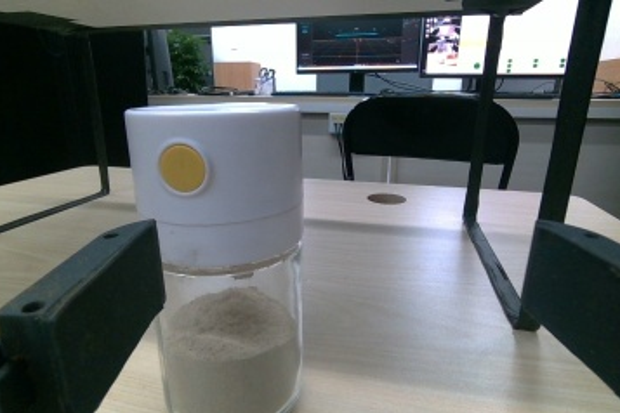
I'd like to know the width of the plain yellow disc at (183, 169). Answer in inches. It's about 0.6 inches across.
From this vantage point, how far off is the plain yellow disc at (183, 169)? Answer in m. Looks like 0.118 meters.
